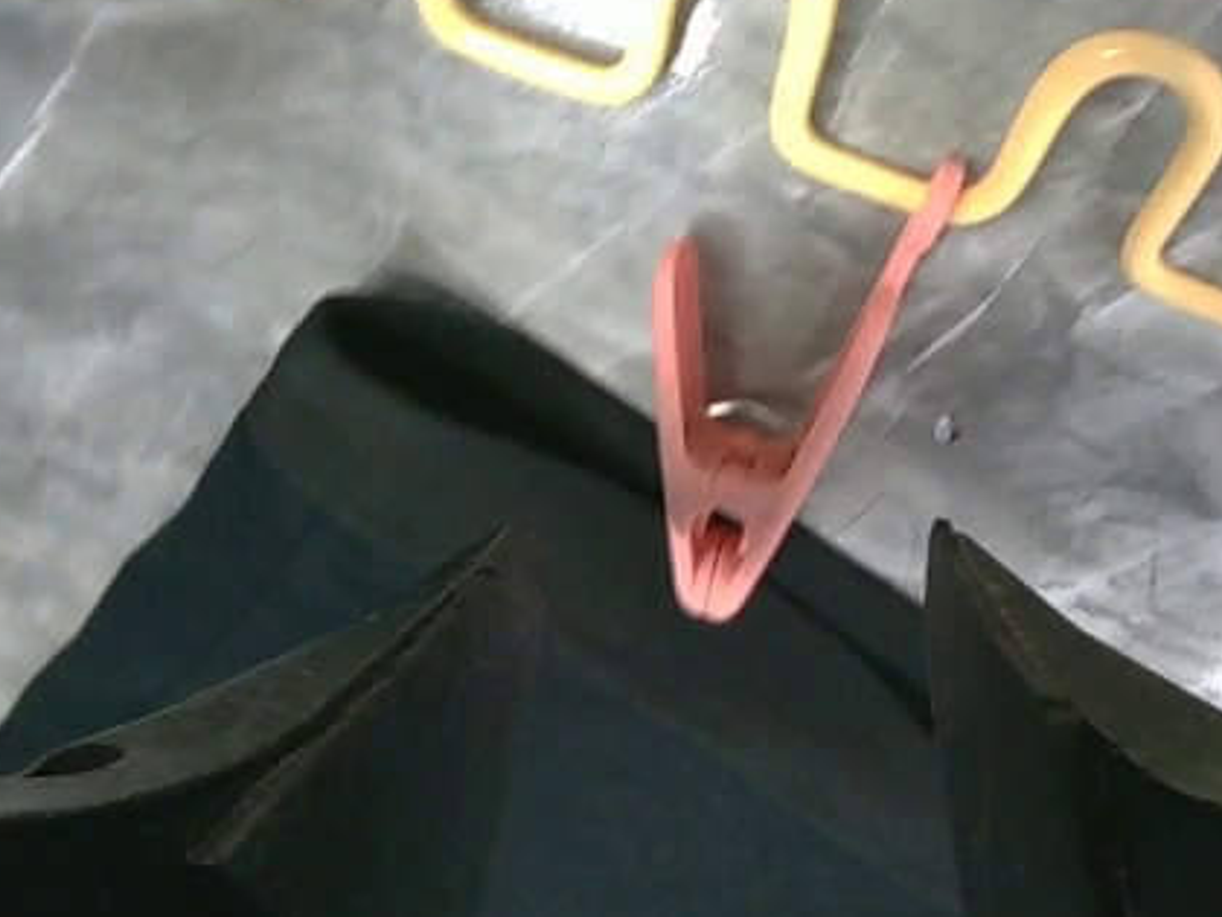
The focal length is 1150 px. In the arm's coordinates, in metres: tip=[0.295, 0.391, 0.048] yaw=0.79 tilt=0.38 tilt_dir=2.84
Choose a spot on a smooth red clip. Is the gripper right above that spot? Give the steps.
Smooth red clip: pixel (734, 481)
Spot straight below the gripper: (752, 482)
Offset right in the image ≈ -0.002 m
Offset up in the image ≈ 0.001 m
Image right, in the arm's axes = (cos(yaw), sin(yaw)) = (cos(0.79), sin(0.79)) = (0.704, 0.710)
Image up, in the arm's axes = (-sin(yaw), cos(yaw)) = (-0.710, 0.704)
Move = offset right · image right + offset up · image up = -0.002 · (0.704, 0.710) + 0.001 · (-0.710, 0.704) = (-0.002, -0.001) m
Goal = tip + move = (0.295, 0.391) + (-0.002, -0.001) = (0.293, 0.390) m
Distance to move = √((-0.002)² + (-0.001)²) = 0.002 m
Lined up (within 0.02 m)? 0.002 < 0.02, so yes
